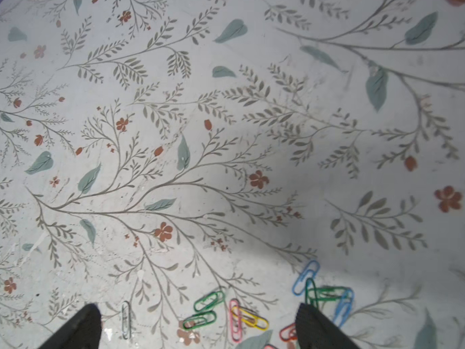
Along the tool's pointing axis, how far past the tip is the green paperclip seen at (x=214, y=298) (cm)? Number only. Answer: 6.2
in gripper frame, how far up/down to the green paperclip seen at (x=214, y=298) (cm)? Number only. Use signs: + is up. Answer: -6.4
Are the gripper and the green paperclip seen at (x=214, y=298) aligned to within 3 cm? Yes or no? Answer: no
